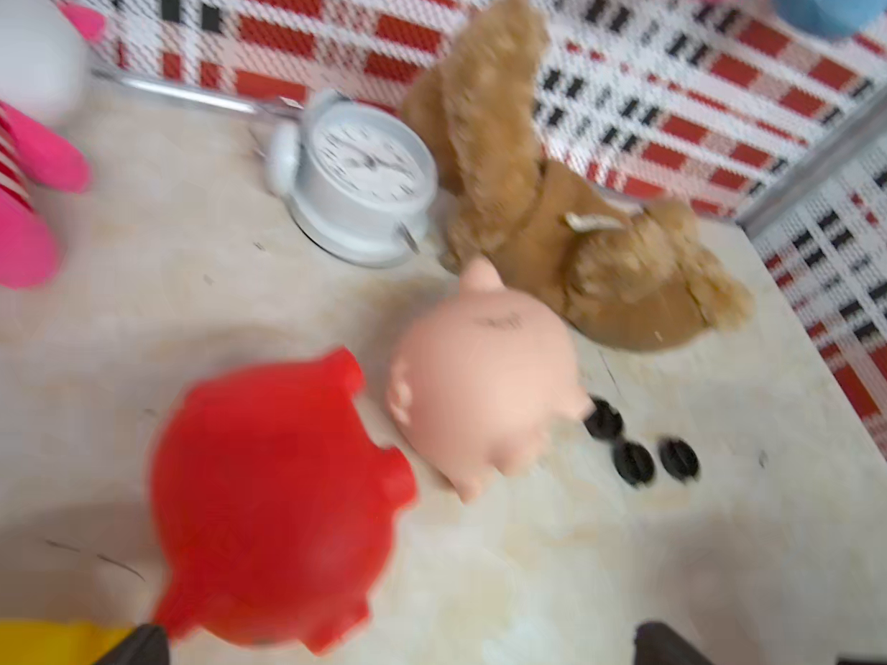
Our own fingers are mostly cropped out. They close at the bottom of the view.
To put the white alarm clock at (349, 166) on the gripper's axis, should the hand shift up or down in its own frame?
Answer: up
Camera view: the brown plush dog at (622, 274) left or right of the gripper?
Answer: right
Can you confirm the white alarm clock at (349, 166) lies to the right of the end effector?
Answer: no
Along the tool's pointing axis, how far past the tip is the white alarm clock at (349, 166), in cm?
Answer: approx. 32.3 centimeters
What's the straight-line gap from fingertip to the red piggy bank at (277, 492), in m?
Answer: approx. 0.095 meters
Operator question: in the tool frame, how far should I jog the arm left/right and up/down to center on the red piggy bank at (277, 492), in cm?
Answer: 4.4 centimeters left, 2.9 centimeters down
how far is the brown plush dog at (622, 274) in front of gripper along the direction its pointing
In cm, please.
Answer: approx. 24.3 centimeters
